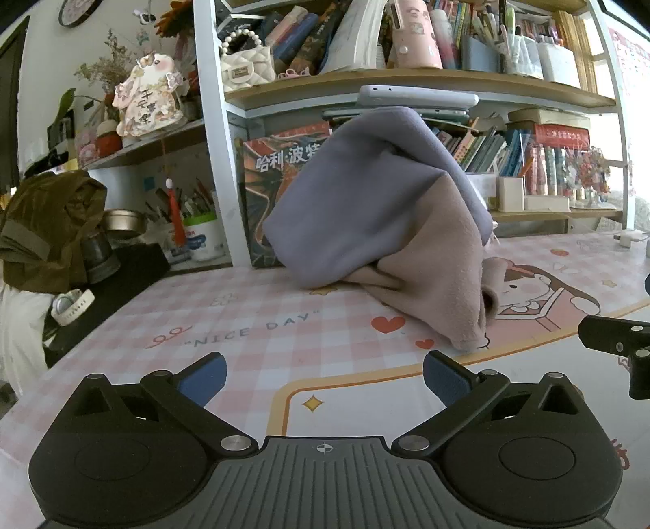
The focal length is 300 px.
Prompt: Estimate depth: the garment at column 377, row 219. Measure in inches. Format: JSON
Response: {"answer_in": 14.8}

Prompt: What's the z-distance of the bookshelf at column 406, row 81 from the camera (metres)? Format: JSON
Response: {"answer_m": 0.469}

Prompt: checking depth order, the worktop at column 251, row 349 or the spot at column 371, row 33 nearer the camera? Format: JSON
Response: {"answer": "worktop at column 251, row 349"}

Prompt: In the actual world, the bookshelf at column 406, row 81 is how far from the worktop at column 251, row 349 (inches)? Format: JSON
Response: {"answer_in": 20.8}

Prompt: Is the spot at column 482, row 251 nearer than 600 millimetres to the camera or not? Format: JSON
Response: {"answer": true}

